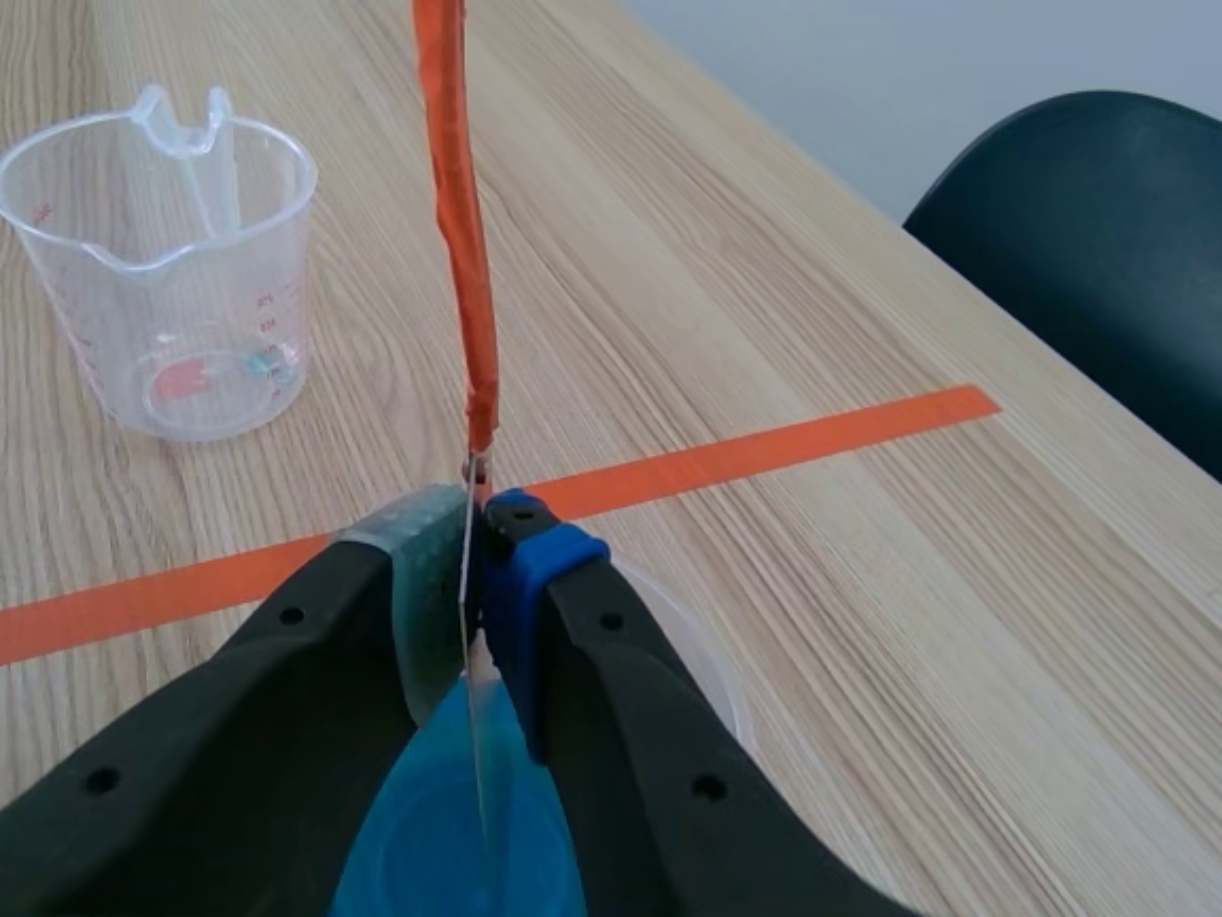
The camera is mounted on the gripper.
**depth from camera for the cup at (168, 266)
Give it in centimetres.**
about 22.8 centimetres

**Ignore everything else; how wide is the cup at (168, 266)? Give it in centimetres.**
about 9.0 centimetres

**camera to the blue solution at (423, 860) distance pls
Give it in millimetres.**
about 206 millimetres

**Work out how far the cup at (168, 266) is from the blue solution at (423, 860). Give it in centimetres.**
about 17.3 centimetres

